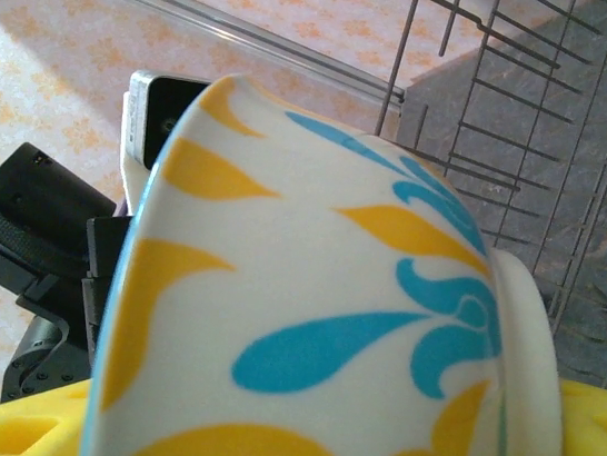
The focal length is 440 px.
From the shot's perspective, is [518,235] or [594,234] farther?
[518,235]

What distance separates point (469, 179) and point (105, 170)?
0.581m

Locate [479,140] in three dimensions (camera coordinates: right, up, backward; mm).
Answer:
(246, 122, -594)

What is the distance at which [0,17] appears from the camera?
2.226ft

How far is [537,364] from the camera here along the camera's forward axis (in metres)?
0.064

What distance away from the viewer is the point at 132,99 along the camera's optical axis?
0.190 meters

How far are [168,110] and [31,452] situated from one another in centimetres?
14.8

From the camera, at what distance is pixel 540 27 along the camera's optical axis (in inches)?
21.18

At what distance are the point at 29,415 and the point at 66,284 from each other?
0.207 meters

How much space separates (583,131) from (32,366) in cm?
52.3

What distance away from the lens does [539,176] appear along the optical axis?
1.581 feet

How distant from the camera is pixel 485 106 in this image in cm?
60.1

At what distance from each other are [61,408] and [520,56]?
63.7 centimetres

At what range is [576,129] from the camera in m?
0.450

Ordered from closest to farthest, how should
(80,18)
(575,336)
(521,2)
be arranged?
1. (575,336)
2. (521,2)
3. (80,18)

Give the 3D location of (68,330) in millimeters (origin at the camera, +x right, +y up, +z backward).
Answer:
(-137, -60, -257)

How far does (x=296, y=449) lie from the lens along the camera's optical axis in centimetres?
4.6

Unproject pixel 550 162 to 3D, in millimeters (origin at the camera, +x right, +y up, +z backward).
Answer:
(277, 73, -473)

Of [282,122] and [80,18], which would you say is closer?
[282,122]

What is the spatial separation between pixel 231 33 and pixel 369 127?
1.054 feet

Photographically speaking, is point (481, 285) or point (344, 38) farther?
point (344, 38)

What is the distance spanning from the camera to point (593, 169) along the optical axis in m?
0.421

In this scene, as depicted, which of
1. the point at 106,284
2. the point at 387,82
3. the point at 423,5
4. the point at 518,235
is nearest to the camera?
the point at 106,284
